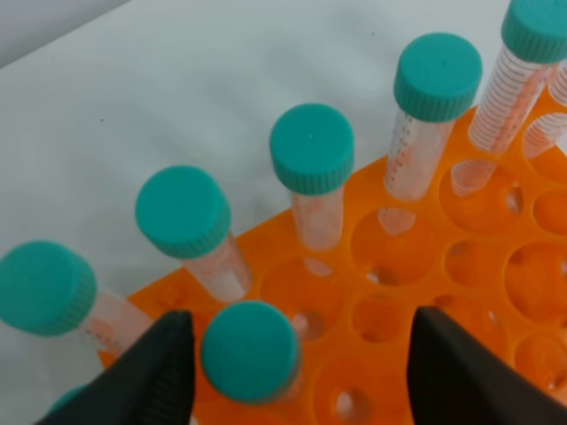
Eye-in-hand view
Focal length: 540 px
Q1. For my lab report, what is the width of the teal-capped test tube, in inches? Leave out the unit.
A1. 0.8

